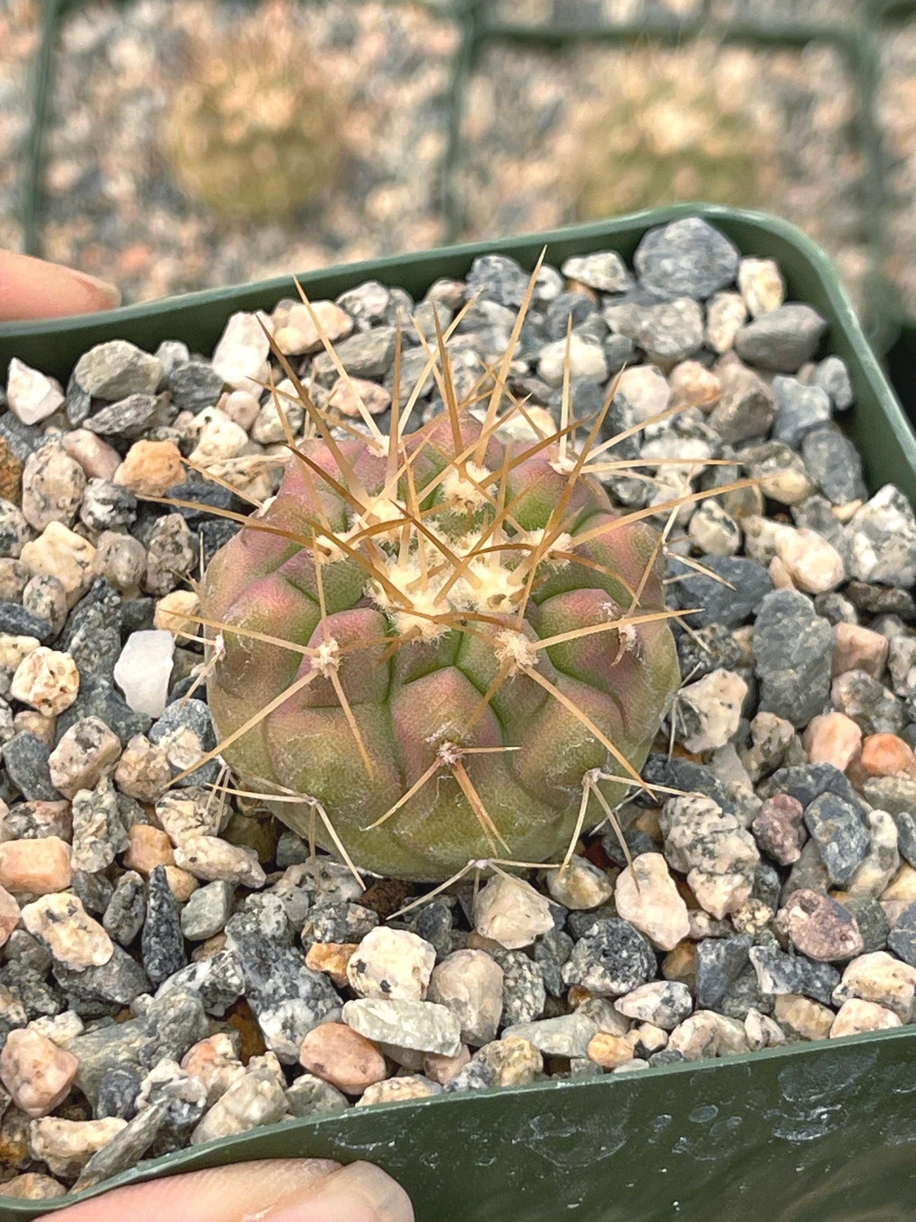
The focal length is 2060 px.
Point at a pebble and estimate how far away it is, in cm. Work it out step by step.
Location: (277, 978)
Endpoints: (250, 900), (297, 1056)
Apparent size = sqrt((297 - 250)^2 + (1056 - 900)^2) = 163 px
True size: about 1.4 cm
Distance = focal length * true size / apparent size = 2060 * 1.4 / 163 = 17.7 cm
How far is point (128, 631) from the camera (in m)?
0.203
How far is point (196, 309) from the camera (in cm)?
21.9
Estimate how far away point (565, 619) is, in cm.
16.7
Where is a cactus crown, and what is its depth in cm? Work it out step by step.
Location: (438, 631)
Endpoints: (414, 875), (536, 269)
Apparent size = sqrt((536 - 414)^2 + (875 - 269)^2) = 618 px
True size: about 5.0 cm
Distance = focal length * true size / apparent size = 2060 * 5.0 / 618 = 16.7 cm
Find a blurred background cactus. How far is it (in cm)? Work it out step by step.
Location: (673, 137)
Endpoints: (575, 149), (778, 127)
Apparent size = sqrt((778 - 575)^2 + (149 - 127)^2) = 204 px
True size: about 3.0 cm
Distance = focal length * true size / apparent size = 2060 * 3.0 / 204 = 30.3 cm
